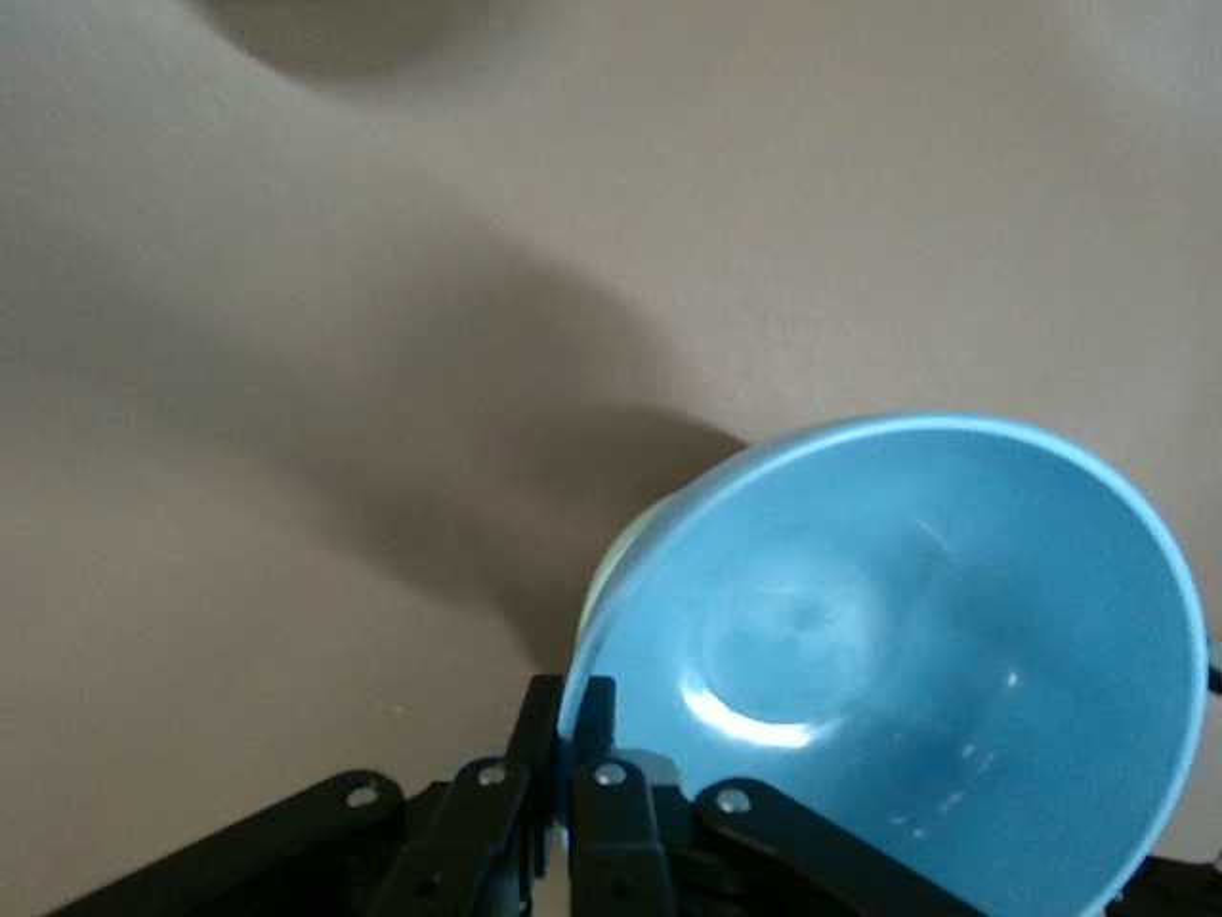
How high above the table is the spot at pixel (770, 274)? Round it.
It's 0 cm up.
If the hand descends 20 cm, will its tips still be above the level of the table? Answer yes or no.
No.
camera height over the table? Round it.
The camera is at 29 cm.
